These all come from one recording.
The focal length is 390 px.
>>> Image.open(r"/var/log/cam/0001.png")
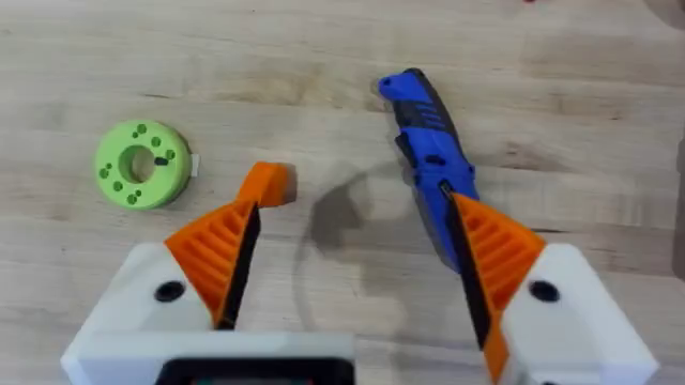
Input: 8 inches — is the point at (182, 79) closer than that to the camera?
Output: no
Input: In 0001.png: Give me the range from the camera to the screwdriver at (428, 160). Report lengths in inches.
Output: 13.9 inches
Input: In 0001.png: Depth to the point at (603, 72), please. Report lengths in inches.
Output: 15.0 inches
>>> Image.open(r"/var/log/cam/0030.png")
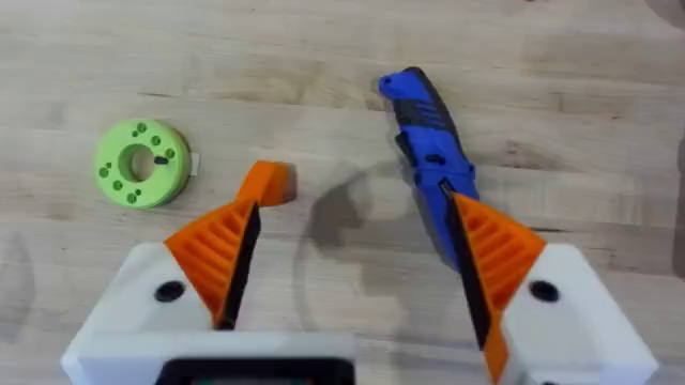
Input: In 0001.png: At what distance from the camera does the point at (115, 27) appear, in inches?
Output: 16.0 inches
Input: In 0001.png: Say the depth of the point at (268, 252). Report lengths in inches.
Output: 15.5 inches
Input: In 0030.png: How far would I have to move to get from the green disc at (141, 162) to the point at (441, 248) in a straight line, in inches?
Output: 12.4 inches
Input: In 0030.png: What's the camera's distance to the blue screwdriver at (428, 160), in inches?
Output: 13.9 inches
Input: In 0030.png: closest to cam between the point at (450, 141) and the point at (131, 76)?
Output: the point at (450, 141)
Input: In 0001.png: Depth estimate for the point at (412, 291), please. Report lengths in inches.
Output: 15.2 inches
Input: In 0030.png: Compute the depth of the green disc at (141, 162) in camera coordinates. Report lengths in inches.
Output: 15.7 inches
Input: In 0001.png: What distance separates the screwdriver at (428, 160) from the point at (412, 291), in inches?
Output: 5.2 inches
